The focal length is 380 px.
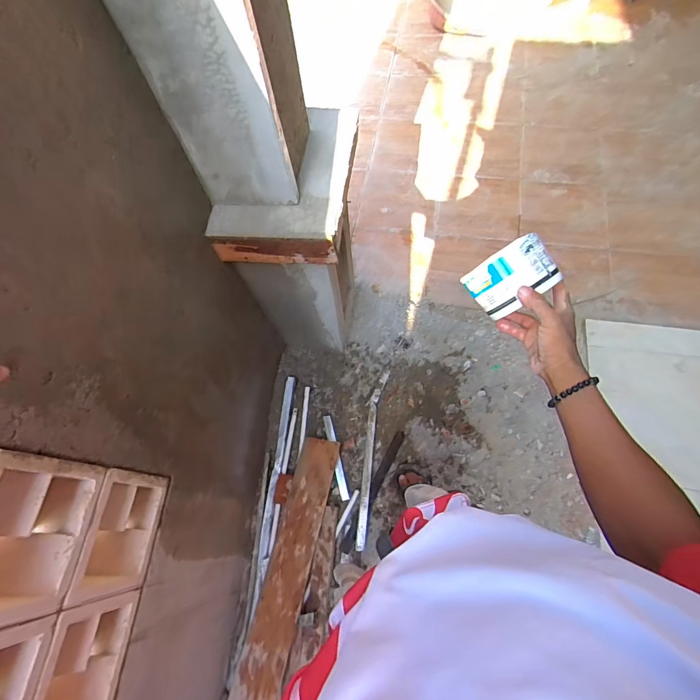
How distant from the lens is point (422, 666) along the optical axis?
0.250 meters

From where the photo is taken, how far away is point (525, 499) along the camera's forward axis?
1.263 metres

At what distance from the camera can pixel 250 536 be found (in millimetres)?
1205

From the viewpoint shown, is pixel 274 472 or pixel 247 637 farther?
pixel 274 472

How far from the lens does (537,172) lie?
1.668 meters

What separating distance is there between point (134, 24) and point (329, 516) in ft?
4.003

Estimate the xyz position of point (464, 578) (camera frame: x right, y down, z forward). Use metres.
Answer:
(0.096, 0.190, 0.317)

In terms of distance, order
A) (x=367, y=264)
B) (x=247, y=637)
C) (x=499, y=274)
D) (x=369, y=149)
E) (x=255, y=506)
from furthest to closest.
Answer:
(x=369, y=149)
(x=367, y=264)
(x=255, y=506)
(x=247, y=637)
(x=499, y=274)

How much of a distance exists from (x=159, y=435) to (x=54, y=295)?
348mm

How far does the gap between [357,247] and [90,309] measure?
50.67 inches

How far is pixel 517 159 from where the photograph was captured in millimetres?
1786

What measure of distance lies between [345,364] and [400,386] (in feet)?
0.757

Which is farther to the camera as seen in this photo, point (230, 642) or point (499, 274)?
point (230, 642)

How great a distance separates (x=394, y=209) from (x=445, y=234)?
272 mm

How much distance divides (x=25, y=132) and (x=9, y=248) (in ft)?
0.461

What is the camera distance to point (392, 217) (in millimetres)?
1768

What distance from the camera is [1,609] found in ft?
1.486

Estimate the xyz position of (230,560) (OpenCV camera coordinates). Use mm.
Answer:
(-346, 612, 1109)

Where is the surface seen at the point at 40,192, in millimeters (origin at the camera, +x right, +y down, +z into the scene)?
(-385, -196, 475)

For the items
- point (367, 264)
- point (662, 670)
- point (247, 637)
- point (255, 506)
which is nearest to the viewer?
point (662, 670)

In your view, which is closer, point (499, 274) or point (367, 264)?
point (499, 274)

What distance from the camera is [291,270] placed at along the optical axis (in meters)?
1.041

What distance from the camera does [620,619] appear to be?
0.678 feet
